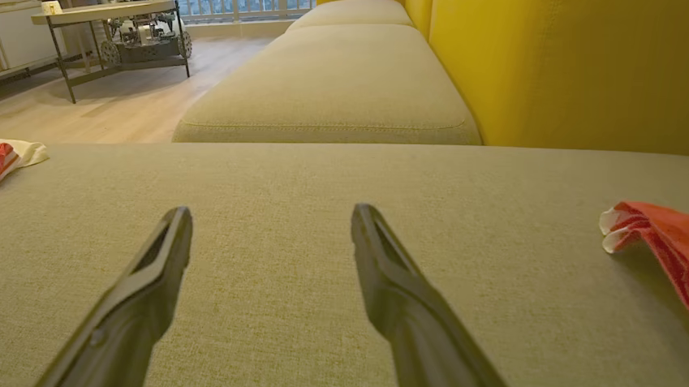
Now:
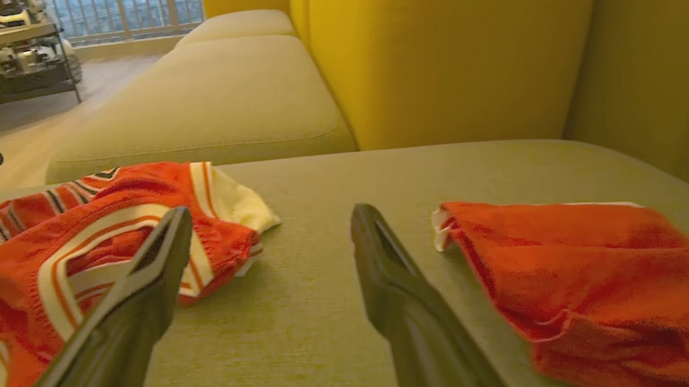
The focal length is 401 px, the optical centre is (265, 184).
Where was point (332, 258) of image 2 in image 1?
[487, 242]
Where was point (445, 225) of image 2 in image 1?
[621, 226]
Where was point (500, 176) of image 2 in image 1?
[671, 188]
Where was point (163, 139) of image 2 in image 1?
[286, 113]
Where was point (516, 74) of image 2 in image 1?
out of view
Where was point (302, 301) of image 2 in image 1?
[458, 276]
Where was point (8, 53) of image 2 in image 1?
[129, 26]
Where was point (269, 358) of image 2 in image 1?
hidden
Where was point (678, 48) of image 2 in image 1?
out of view
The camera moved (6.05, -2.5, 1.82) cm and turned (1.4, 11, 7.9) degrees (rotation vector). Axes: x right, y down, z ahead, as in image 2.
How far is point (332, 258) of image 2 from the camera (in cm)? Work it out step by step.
In image 1: (487, 242)
Lens distortion: small
With the camera's turn undone = (487, 242) rotated by (-1.4, -11, -7.9) degrees = (402, 223)
Parallax in x = 402 − 332 = 70 px
Pixels from centre = 402 − 265 = 137 px
Depth = (focal length × move right − pixels from centre × move ahead) / parallax = (401 × 6.05 − 137 × 1.82) / 70 = (2426.05 − 249.34) / 70 = 2176.71 / 70 = 31.1 cm
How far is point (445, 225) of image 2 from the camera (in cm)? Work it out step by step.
In image 1: (621, 226)
Lens distortion: too large to triangulate
Estimated depth ≈ 30.1 cm
